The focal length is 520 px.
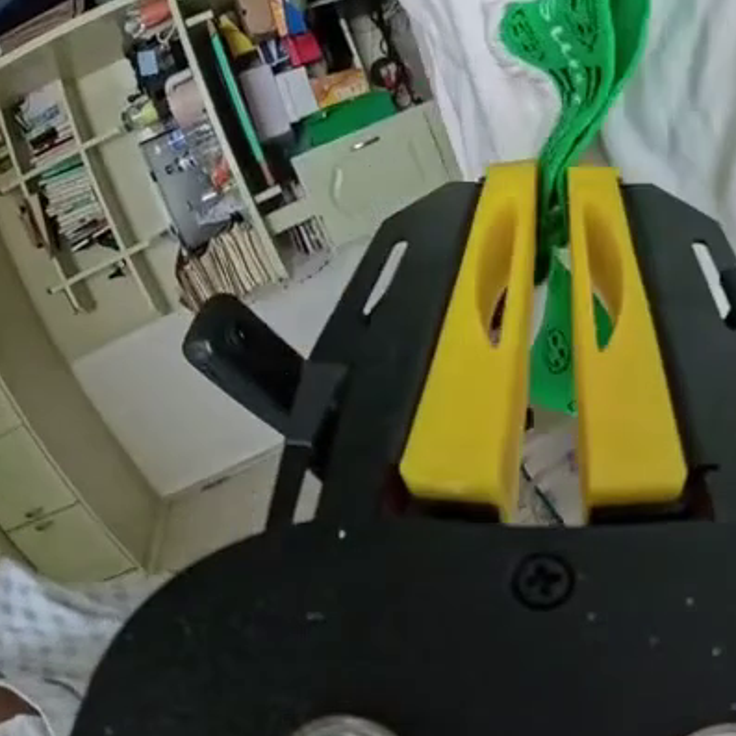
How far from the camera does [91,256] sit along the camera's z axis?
2.45 metres

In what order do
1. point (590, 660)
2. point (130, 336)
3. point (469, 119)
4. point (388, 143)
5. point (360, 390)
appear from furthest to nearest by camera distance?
point (130, 336), point (388, 143), point (469, 119), point (360, 390), point (590, 660)

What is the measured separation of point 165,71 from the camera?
1946mm

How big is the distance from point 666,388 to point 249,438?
3127 mm

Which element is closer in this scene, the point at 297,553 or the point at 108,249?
the point at 297,553

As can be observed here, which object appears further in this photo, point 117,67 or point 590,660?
point 117,67

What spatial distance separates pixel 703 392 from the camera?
64 millimetres

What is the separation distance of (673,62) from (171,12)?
2.17m

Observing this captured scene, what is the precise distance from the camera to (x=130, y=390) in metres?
2.89

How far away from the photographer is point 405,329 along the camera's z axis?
0.09 m

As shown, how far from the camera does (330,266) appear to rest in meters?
2.58

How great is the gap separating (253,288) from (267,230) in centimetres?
25.8

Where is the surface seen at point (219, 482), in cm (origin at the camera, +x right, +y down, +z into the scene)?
(-89.2, 69.9, 324.1)

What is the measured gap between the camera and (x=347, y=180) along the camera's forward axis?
205.5 cm

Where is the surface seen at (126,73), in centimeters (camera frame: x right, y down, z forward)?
(-121.2, -120.9, 215.0)

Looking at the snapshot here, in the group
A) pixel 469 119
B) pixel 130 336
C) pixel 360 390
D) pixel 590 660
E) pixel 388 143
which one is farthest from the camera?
pixel 130 336

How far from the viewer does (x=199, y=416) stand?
2.99 metres

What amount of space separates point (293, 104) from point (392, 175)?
0.56 meters

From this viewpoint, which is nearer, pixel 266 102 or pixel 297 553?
pixel 297 553

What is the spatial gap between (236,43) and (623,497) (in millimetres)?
2462

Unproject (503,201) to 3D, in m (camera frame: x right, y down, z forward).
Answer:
(0.026, -0.033, 0.099)

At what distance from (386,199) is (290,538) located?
2.15 m

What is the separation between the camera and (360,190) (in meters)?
2.08
